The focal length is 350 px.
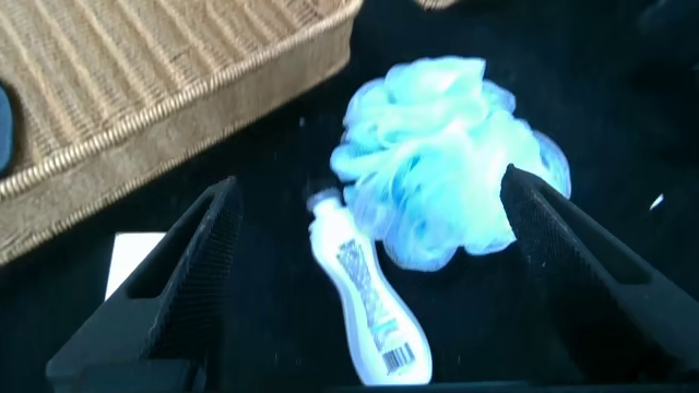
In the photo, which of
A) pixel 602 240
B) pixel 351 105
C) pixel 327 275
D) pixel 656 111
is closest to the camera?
pixel 602 240

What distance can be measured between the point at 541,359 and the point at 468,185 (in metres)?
0.159

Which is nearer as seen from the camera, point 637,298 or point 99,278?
point 637,298

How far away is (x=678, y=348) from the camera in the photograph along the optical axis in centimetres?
6.1

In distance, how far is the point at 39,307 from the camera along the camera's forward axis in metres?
0.229

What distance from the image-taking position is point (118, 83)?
278 mm

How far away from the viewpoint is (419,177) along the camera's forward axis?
19.1 centimetres

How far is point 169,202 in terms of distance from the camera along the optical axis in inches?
10.26

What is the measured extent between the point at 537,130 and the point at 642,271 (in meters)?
0.275

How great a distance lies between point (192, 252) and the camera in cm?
8.5

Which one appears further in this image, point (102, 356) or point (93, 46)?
point (93, 46)

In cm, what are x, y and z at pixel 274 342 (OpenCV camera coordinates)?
(-4.6, 10.0, 23.8)

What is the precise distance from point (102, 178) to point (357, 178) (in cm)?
16.6

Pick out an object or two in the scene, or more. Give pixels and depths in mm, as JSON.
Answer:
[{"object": "pouf", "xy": [443, 158], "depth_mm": 189}]

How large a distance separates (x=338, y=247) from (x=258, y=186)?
3.35 inches

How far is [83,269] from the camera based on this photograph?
239 mm

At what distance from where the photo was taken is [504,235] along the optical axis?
0.647ft

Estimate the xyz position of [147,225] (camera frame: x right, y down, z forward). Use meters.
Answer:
(-0.141, 0.022, 0.254)
